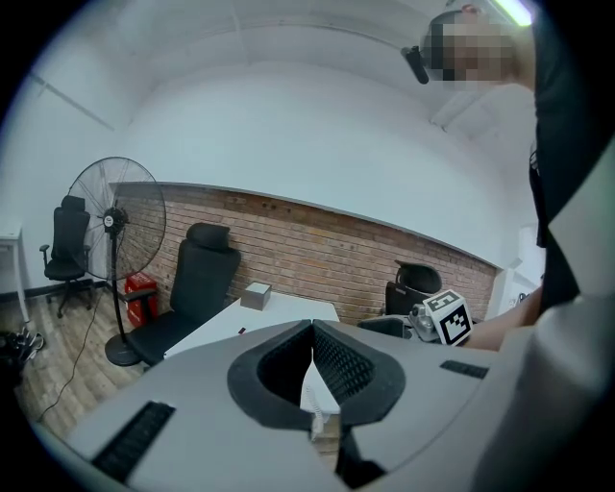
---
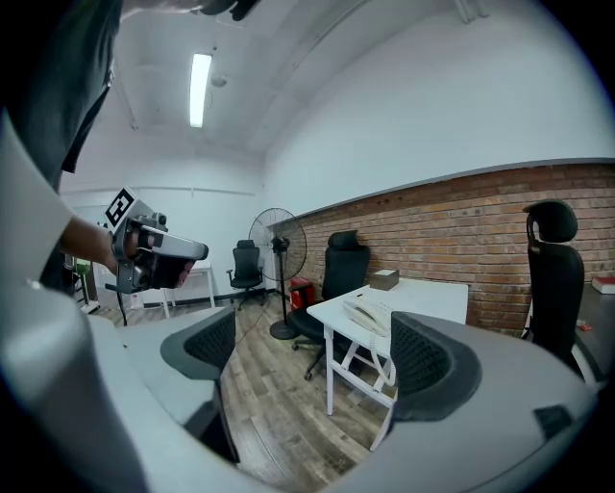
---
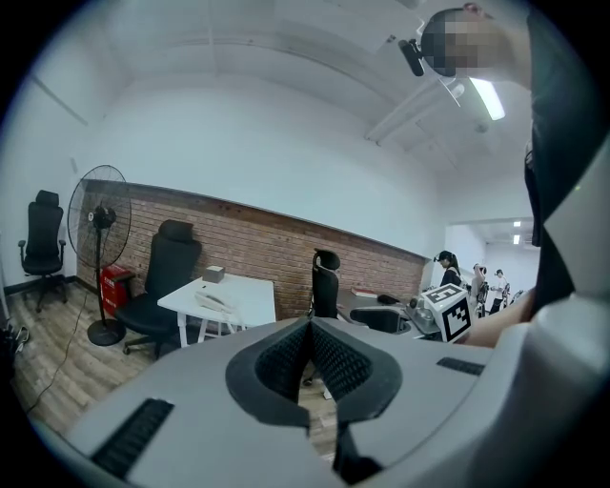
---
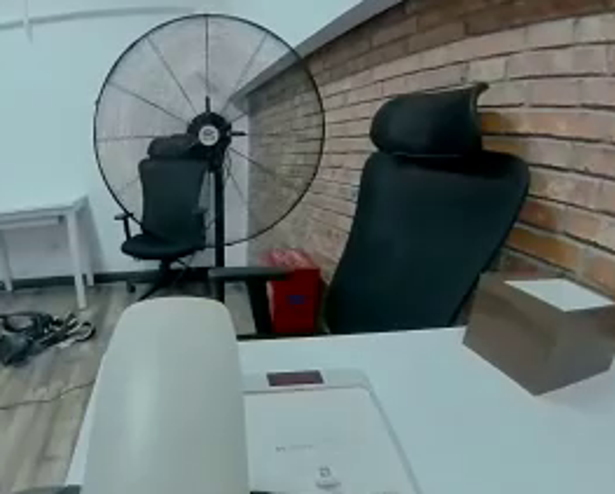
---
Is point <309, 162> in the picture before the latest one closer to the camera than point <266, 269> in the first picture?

no

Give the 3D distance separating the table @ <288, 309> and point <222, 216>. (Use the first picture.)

about 87.5 centimetres

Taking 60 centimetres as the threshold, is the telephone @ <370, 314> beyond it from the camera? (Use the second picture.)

no

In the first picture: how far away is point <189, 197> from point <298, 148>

about 102.9 centimetres

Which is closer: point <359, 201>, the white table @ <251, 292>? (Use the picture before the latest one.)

the white table @ <251, 292>

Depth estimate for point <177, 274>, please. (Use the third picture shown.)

about 100.2 centimetres

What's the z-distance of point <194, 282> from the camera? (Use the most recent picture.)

about 272.3 centimetres

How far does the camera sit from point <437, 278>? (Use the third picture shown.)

about 214.7 centimetres

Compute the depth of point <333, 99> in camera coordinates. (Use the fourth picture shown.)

about 153.9 centimetres

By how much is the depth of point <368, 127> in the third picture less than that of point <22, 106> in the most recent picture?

47.3 centimetres

